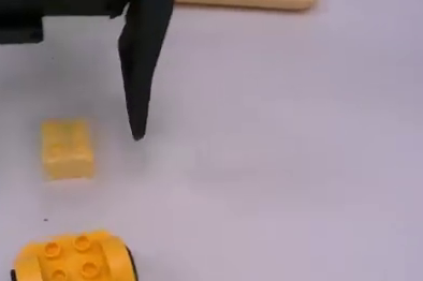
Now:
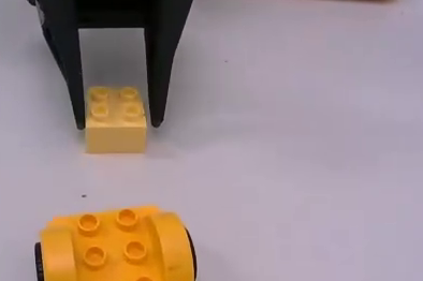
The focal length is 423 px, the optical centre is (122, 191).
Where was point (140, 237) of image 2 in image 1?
[92, 258]
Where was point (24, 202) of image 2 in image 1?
out of view
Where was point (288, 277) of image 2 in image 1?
[210, 276]
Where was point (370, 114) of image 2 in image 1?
[281, 127]
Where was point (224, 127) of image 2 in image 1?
[161, 147]
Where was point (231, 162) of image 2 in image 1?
[166, 180]
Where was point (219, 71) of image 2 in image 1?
[156, 92]
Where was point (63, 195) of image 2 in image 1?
[28, 220]
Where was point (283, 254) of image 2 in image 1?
[207, 257]
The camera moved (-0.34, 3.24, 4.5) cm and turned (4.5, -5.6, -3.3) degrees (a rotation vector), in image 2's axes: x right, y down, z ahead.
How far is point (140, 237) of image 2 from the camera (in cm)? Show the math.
Same point in image 1: (92, 258)
Lens distortion: small
Corrected for the turn = (92, 258) rotated by (-4.5, 5.6, 3.3) degrees = (128, 292)
Disparity in y = 292 − 237 = 55 px
Pixels from centre = 292 − 191 = 101 px
Depth = (focal length × move down − pixels from centre × move ahead) / disparity = (423 × 3.24 − 101 × 4.5) / 55 = (1370.52 − 454.5) / 55 = 916.02 / 55 = 16.7 cm
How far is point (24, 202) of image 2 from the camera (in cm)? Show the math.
Same point in image 1: out of view, so can't triangulate
Depth ≈ 20.7 cm
